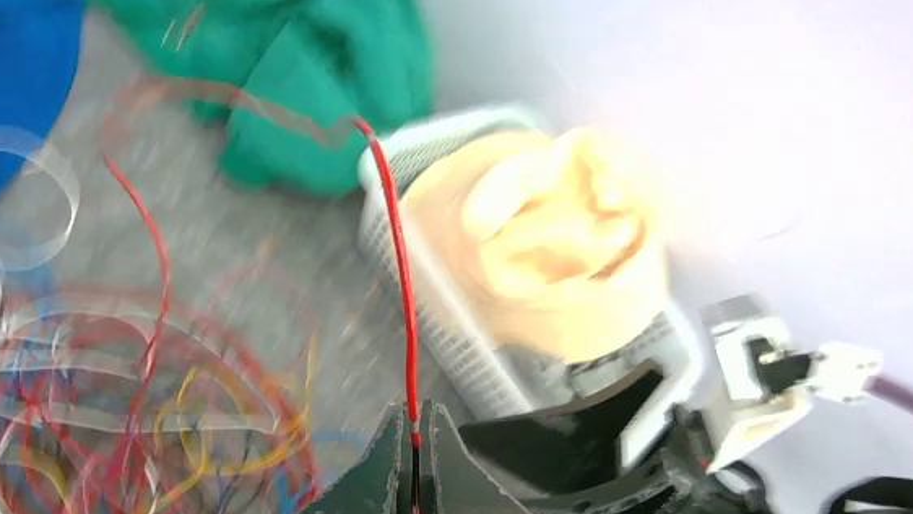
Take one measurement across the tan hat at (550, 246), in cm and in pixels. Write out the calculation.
Physical span ≈ 24.6 cm
Opposite edges: (474, 142), (623, 345)
Span in pixels = √((623 - 474)² + (345 - 142)²) = 252 px
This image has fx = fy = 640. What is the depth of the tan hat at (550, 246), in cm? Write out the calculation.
Distance = focal length × physical span / span in pixels = 640 × 24.6 / 252 = 62.5 cm
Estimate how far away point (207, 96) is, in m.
0.584
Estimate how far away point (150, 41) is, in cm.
58.7
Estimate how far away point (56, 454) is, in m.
0.414
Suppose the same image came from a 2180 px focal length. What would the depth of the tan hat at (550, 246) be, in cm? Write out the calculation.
Distance = focal length × physical span / span in pixels = 2180 × 24.6 / 252 = 212.8 cm
